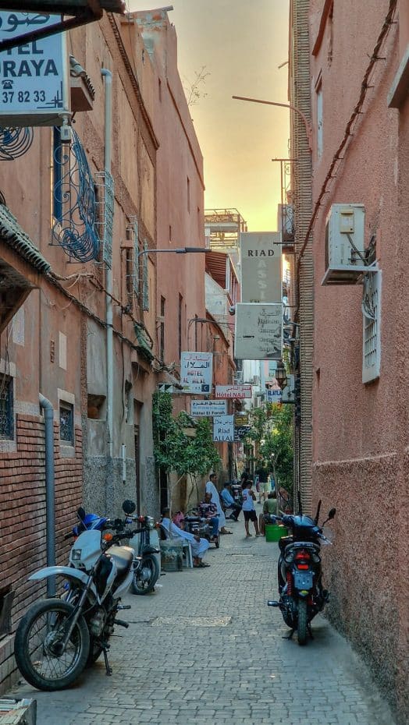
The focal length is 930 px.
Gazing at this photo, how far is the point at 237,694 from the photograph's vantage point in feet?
25.1

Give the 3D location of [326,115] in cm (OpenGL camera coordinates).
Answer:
(161, 325, -1220)

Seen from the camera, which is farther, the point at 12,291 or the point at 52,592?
the point at 52,592

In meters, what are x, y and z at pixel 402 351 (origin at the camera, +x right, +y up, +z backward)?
(1.37, 0.08, -6.42)

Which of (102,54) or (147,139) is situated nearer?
(102,54)

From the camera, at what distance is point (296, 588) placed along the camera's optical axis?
9539 mm

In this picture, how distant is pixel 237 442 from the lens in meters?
62.5

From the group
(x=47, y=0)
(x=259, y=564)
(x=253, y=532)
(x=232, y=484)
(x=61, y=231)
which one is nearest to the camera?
(x=47, y=0)

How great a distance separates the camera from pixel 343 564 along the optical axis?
958cm

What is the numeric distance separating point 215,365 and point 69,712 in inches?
1454

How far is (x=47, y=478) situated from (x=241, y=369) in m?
59.9

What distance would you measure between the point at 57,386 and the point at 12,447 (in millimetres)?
2609

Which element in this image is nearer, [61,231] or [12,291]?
[12,291]

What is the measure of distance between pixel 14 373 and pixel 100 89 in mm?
8341

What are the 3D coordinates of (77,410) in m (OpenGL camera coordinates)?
(-1.68, -0.64, -12.27)

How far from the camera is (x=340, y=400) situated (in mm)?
10312

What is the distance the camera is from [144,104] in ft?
67.1

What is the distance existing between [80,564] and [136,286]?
1053cm

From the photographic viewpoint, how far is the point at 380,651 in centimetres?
722

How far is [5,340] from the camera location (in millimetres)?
8164

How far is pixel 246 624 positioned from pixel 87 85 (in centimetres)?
646

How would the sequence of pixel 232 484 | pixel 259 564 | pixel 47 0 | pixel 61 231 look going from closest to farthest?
pixel 47 0, pixel 61 231, pixel 259 564, pixel 232 484

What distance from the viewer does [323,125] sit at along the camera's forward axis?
41.5 ft
